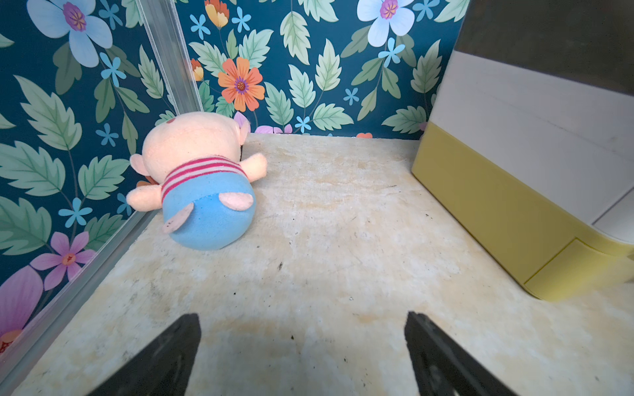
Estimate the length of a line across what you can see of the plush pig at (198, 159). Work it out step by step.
Actual size ≈ 14.2 cm
Edges: (187, 247), (205, 112)
Size in pixels = √((205 − 187)² + (247 − 112)²) = 136 px
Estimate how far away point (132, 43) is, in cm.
33.6
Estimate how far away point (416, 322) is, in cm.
8.1
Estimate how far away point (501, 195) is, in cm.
20.3
